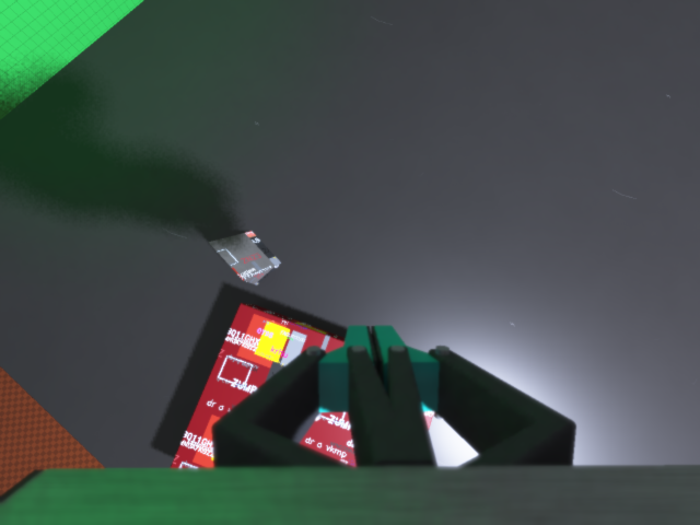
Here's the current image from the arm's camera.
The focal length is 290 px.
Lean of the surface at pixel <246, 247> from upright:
37°
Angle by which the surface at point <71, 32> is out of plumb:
0°
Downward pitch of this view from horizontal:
80°
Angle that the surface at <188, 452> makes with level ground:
0°
